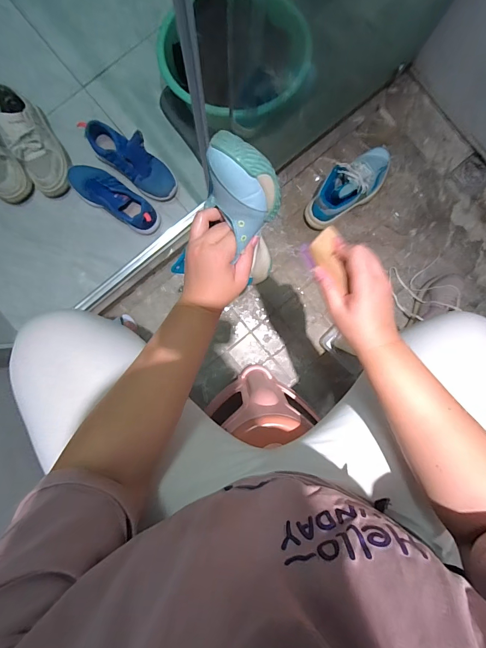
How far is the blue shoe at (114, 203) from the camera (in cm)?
90.9
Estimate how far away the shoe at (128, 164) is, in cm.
89.0
